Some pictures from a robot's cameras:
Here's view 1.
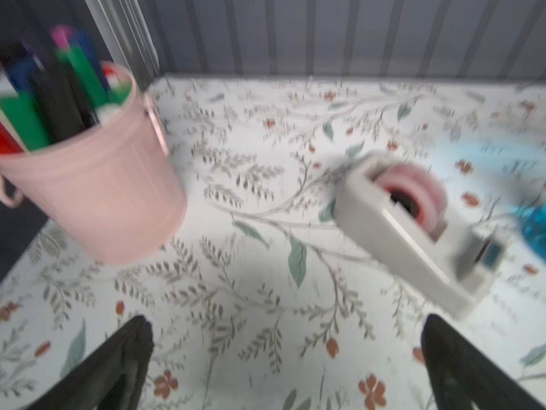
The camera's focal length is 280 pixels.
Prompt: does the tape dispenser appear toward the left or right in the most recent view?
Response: Right.

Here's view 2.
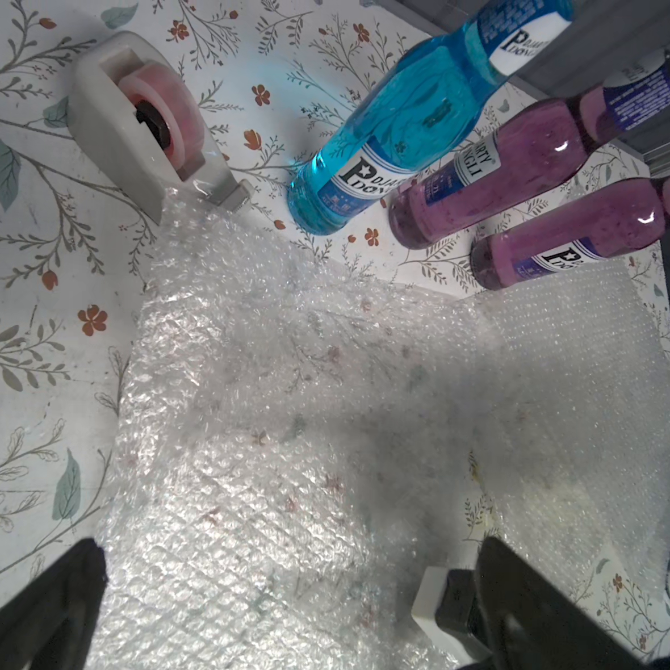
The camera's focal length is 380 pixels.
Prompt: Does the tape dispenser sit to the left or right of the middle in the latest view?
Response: Left.

